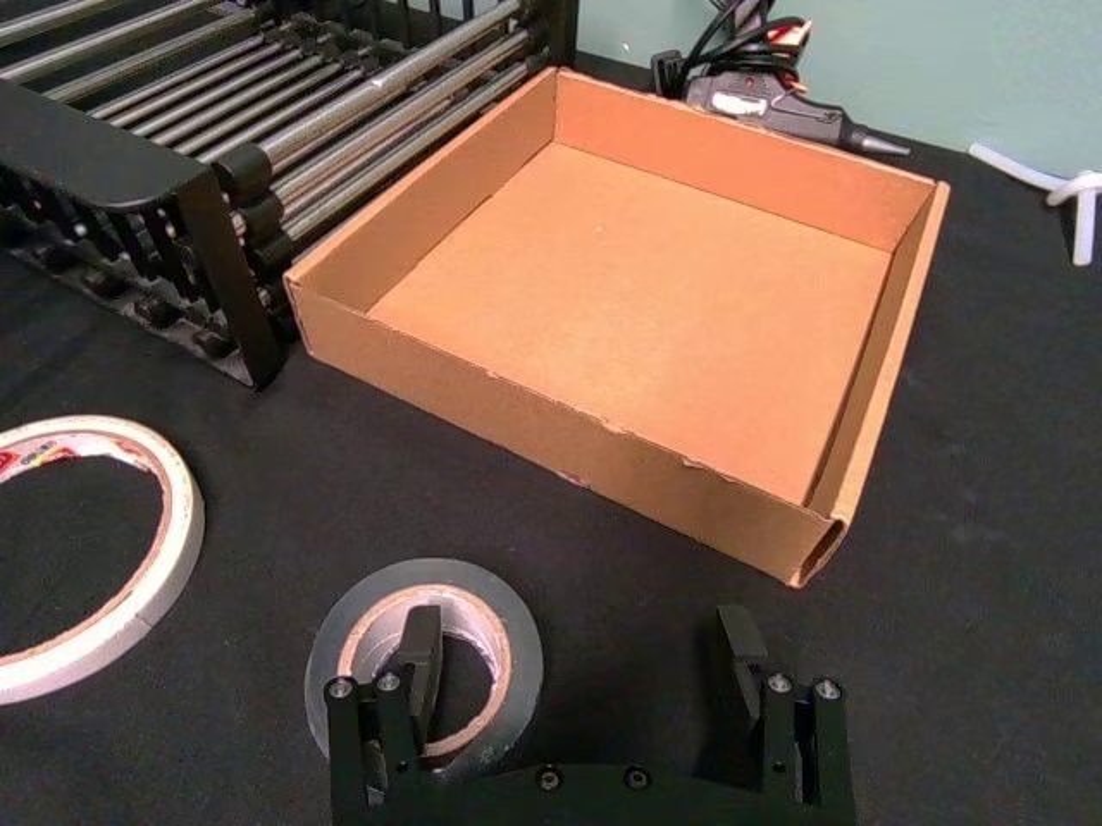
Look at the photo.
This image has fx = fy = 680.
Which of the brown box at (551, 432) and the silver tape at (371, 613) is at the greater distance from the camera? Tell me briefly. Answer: The more distant is the brown box.
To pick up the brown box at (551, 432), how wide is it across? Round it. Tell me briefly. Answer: Best guess: 20 cm.
